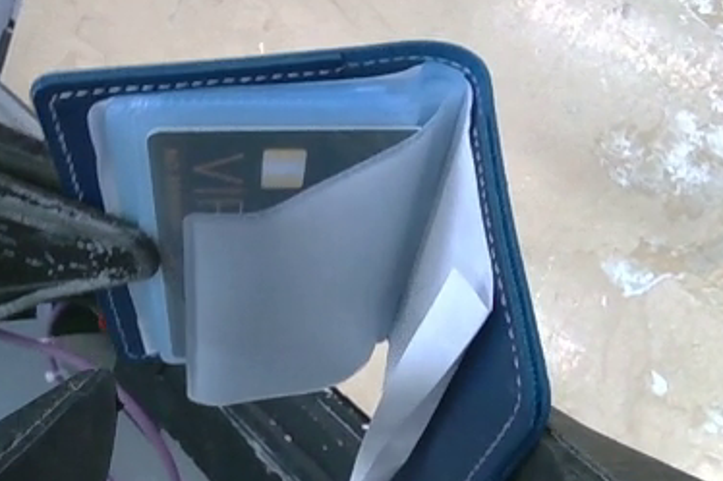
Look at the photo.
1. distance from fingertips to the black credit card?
44 mm
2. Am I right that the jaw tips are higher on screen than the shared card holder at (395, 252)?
No
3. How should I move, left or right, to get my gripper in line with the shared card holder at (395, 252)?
Right
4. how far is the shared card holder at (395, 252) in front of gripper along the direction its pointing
29 mm
